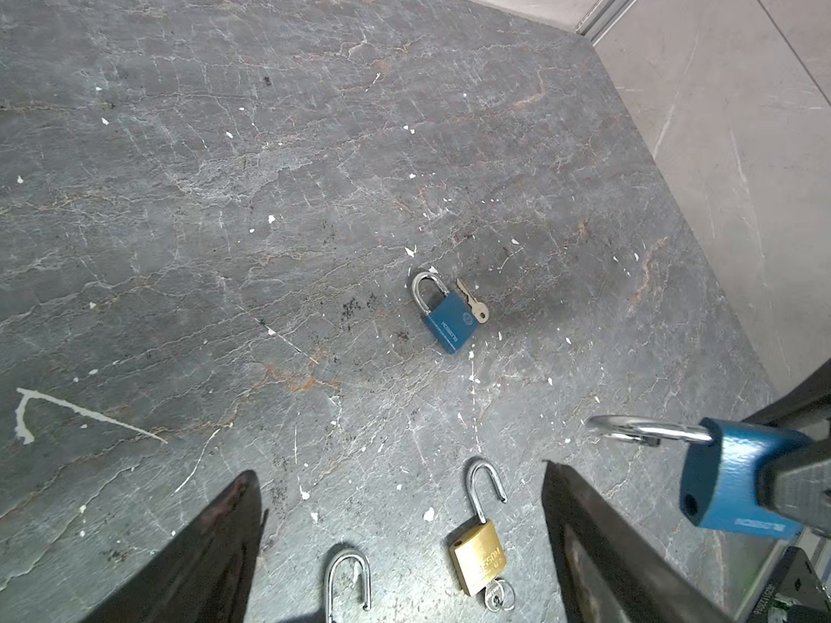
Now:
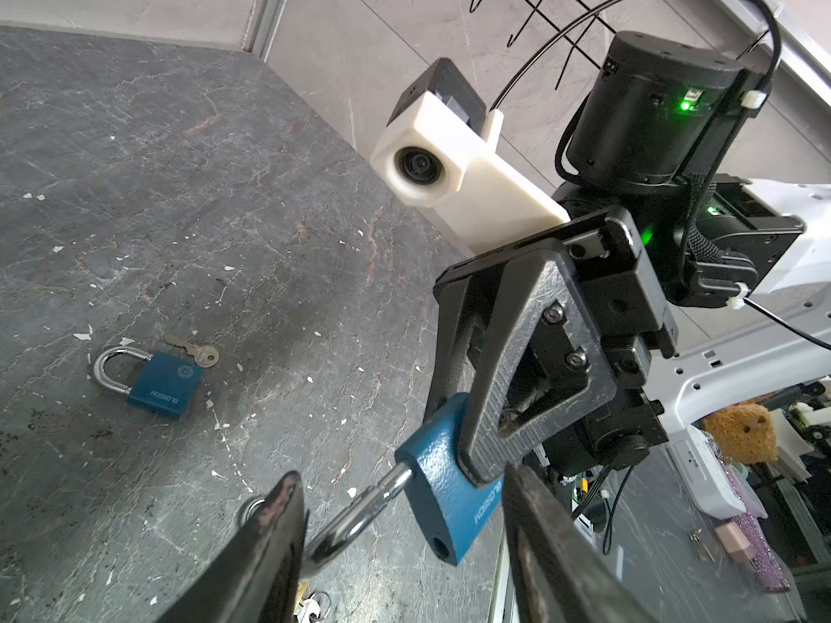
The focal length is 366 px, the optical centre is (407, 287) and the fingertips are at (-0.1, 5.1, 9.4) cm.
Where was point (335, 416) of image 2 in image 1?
[562, 431]
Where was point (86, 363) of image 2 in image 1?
[407, 275]
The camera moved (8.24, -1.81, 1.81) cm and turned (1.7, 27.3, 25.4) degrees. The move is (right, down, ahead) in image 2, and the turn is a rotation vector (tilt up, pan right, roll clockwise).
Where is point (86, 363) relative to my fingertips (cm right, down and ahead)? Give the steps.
Match in image 1: (407, 275)
Lens distortion: small
Without the rotation = (407, 275) rotated by (-1.7, -27.3, -25.4) degrees = (221, 328)
Parallax in x = 221 − 86 = 135 px
Pixels from centre = 221 − 407 = -186 px
Depth = (focal length × move right − pixels from centre × move ahead) / parallax = (366 × 8.24 − (-186) × 1.81) / 135 = (3015.84 − (-336.66)) / 135 = 3352.5 / 135 = 24.8 cm
Right of the camera ≈ -21.8 cm
Down from the camera ≈ 4.9 cm
Offset = (right, down, depth) − fingertips = (-21.8, 4.9, 24.8) − (-0.1, 5.1, 9.4) = (-21.7, -0.2, 15.4) cm
Between the fingers? no
